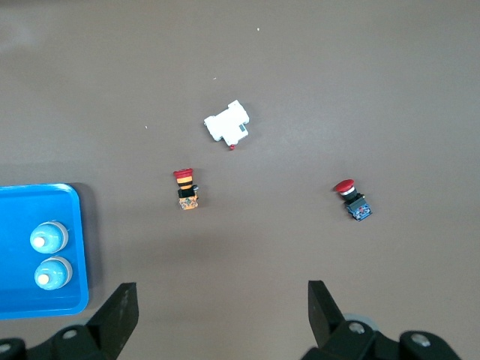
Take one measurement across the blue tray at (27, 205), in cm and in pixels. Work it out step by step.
Actual span ≈ 26.3 cm
Opposite edges: (39, 184), (44, 315)
Span in the image = sqrt((44 - 39)^2 + (315 - 184)^2) = 131 px
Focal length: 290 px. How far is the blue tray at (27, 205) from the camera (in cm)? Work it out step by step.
Distance = focal length * actual span / span in the image = 290 * 26.3 / 131 = 58.2 cm
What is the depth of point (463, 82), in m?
0.566
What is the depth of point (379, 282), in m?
0.593
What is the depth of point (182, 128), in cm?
57.7
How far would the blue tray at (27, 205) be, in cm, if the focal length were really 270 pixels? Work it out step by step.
Distance = focal length * actual span / span in the image = 270 * 26.3 / 131 = 54.2 cm
